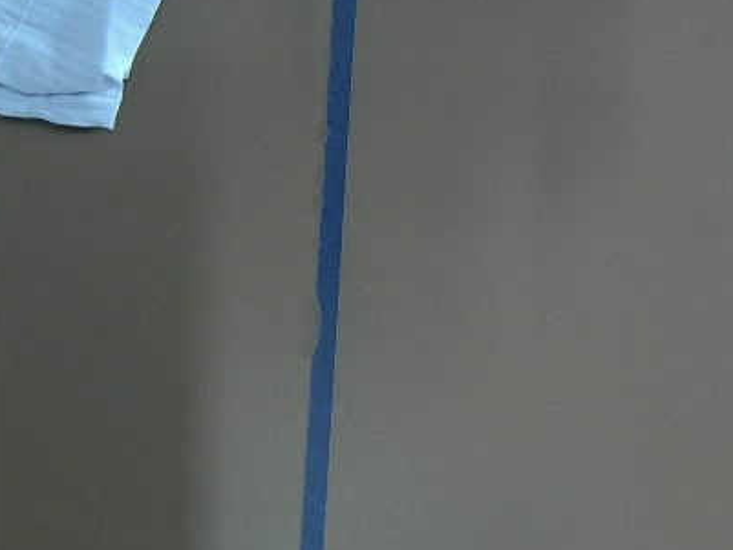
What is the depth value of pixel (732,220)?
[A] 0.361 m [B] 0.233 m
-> A
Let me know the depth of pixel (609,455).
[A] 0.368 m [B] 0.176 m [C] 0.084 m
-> A
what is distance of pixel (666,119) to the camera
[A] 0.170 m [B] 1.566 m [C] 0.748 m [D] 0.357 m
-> D
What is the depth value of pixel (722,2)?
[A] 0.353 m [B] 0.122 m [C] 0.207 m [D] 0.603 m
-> A
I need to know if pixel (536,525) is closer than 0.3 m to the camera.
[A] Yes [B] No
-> B
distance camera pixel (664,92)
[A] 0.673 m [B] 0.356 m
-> B
